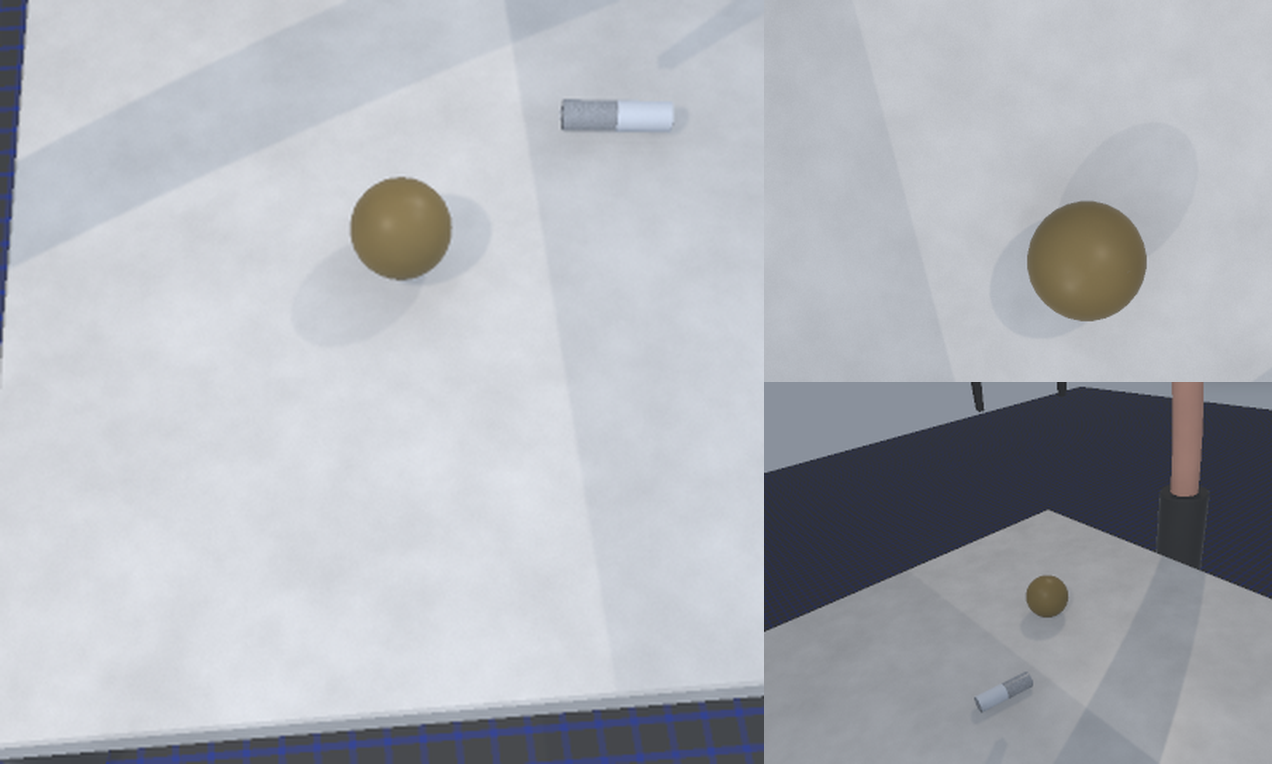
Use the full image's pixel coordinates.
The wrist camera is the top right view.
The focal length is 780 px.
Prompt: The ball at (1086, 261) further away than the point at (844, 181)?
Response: Nope.

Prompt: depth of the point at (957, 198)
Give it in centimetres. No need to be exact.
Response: 40 centimetres.

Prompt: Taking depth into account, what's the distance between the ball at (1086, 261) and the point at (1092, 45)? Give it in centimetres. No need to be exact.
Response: 11 centimetres.

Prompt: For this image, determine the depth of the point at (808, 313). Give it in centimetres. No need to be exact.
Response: 41 centimetres.

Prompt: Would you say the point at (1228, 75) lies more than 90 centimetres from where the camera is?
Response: Nope.

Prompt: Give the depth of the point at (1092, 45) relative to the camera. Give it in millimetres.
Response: 386 millimetres.

